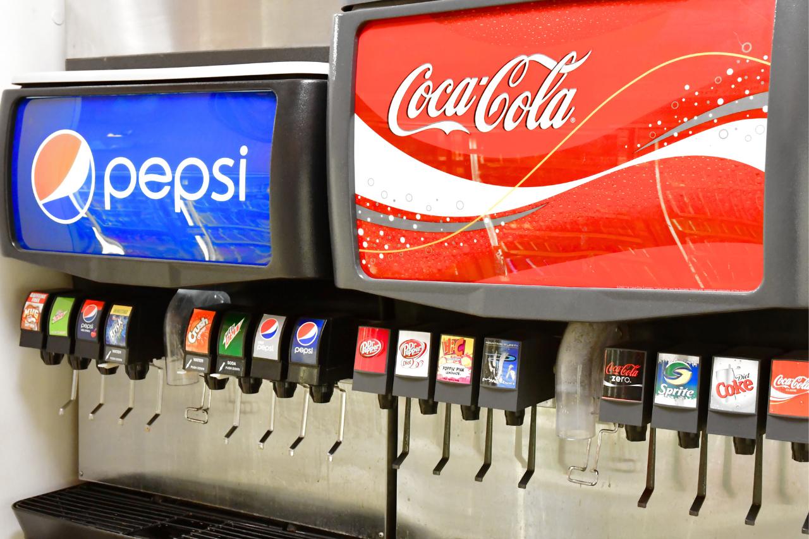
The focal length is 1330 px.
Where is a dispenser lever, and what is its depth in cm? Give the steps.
Position in the image: (756, 482)
Endpoints: (751, 525), (760, 433)
Apparent size = √((760 - 751)² + (525 - 433)²) = 92 px
True size ≈ 13.3 cm
Distance from the camera = focal length · true size / apparent size = 1330 · 13.3 / 92 = 192.3 cm
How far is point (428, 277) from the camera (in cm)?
189.3
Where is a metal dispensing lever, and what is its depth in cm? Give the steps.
Position in the image: (701, 476)
Endpoints: (696, 515), (706, 431)
Apparent size = √((706 - 696)² + (515 - 431)²) = 85 px
True size ≈ 12.6 cm
Distance from the camera = focal length · true size / apparent size = 1330 · 12.6 / 85 = 197.2 cm
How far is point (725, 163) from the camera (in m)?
1.689
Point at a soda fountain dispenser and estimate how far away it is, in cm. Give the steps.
Position in the image: (741, 406)
Endpoints: (738, 346), (751, 524)
Apparent size = √((751 - 738)² + (524 - 346)²) = 178 px
True size ≈ 23.7 cm
Distance from the camera = focal length · true size / apparent size = 1330 · 23.7 / 178 = 177.1 cm
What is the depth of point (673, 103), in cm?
171.4
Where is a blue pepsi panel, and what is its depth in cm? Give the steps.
Position in the image: (145, 175)
Endpoints: (11, 173), (268, 178)
Apparent size = √((268 - 11)² + (178 - 173)²) = 257 px
True size ≈ 41.3 cm
Distance from the camera = focal length · true size / apparent size = 1330 · 41.3 / 257 = 213.7 cm
